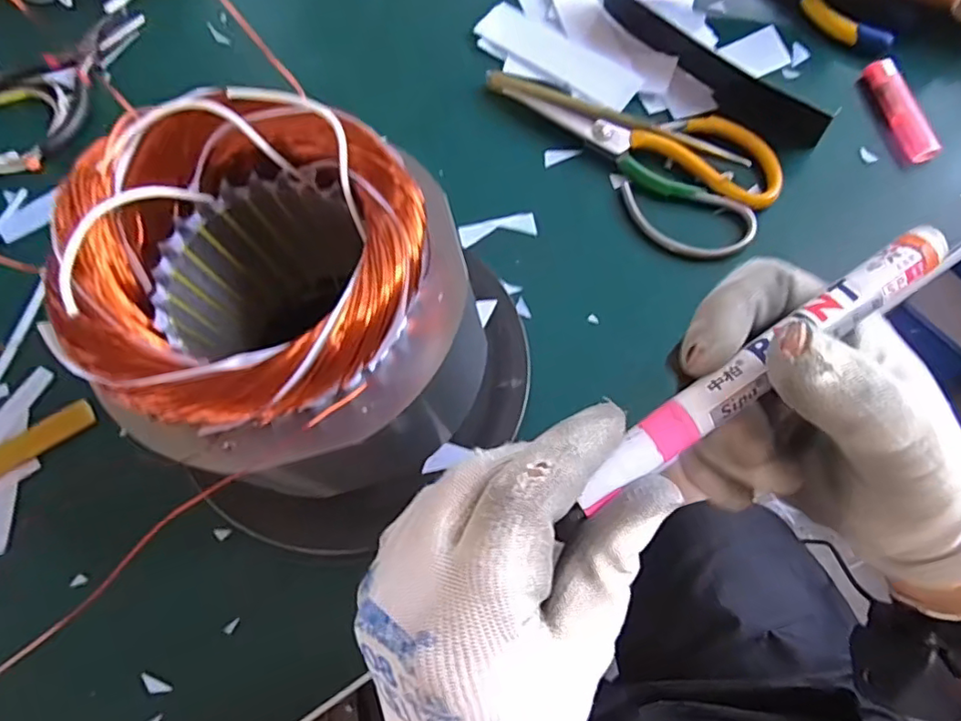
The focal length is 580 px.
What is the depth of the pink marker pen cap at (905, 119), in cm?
39.5
